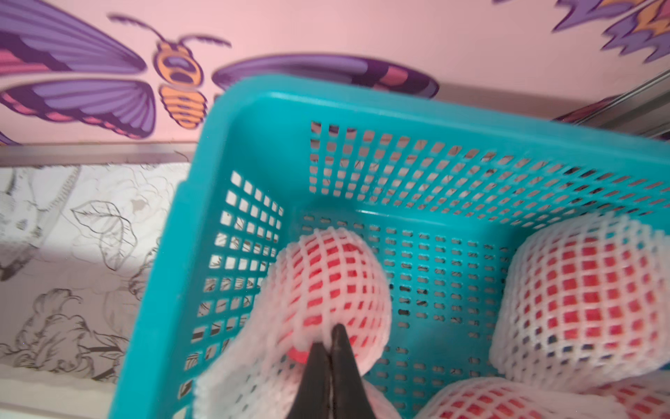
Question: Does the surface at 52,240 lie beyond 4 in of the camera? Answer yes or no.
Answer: yes

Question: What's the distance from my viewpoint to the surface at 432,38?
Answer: The depth is 15.2 cm.

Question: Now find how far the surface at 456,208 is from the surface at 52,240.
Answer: I get 33.7 cm.

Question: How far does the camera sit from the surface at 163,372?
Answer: It's about 9.3 cm away.

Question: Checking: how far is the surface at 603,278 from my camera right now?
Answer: It's 14.1 cm away.

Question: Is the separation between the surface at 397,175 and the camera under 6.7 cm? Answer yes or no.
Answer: no

